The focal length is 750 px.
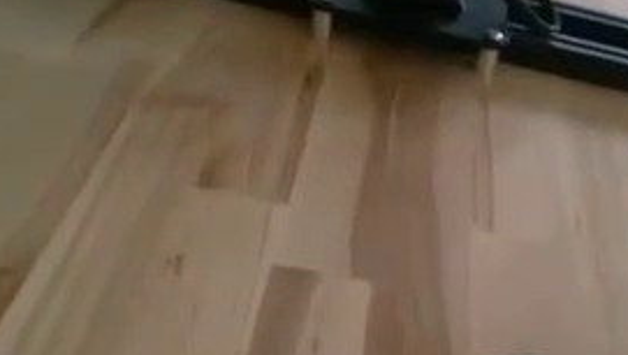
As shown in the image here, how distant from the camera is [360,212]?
36.3 cm

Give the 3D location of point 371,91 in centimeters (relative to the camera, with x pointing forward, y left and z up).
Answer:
(44.7, -3.5, 5.0)

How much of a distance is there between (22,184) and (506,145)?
245mm

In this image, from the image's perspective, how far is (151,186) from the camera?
1.180 ft

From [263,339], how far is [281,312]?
0.02 metres

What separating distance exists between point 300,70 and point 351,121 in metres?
0.05

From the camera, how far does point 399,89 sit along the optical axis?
45.3cm

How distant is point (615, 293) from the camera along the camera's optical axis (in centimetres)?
33.9

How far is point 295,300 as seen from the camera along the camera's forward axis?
1.032 ft

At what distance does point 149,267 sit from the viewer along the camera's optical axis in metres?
0.32

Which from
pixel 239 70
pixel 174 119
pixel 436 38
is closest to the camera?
pixel 174 119

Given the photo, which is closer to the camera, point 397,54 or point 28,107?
point 28,107

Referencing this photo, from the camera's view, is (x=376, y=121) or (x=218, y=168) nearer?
(x=218, y=168)

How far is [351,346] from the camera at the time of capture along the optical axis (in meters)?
0.30

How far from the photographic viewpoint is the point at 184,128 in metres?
0.40

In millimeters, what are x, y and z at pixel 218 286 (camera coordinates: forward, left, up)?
(317, 38, -45)

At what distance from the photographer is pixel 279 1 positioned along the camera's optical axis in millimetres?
500

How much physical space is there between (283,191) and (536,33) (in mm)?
230

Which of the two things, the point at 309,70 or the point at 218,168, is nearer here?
the point at 218,168

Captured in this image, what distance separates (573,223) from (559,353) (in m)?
0.09

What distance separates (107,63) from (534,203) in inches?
9.36

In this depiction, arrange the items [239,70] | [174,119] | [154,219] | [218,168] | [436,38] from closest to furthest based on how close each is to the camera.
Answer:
1. [154,219]
2. [218,168]
3. [174,119]
4. [239,70]
5. [436,38]

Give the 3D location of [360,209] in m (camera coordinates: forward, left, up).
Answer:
(0.365, -0.023, -0.016)
